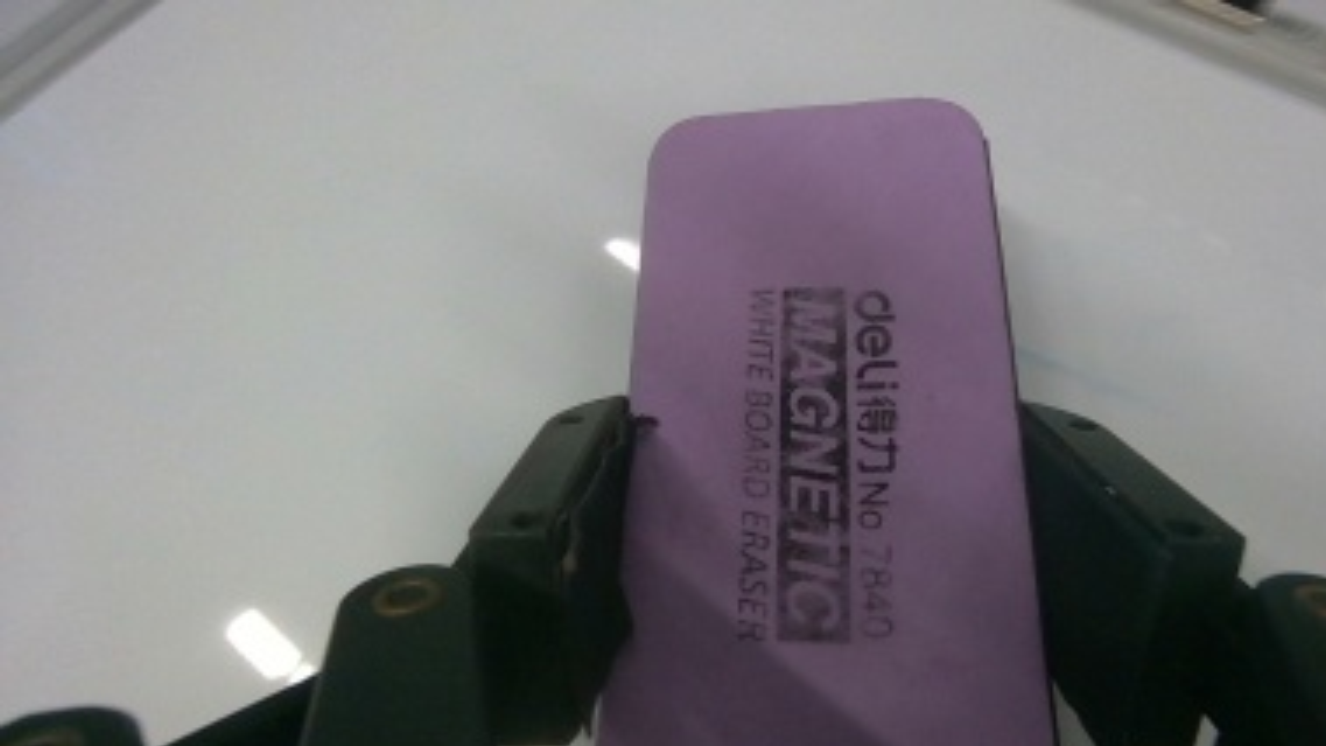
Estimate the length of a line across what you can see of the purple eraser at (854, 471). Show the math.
Real size: about 4.3 cm
Opposite edges: (635, 471), (1019, 471)
Size in pixels = 1019 - 635 = 384 px
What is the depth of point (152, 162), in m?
0.163
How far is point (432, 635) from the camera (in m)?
0.061
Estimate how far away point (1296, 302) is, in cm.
13.2
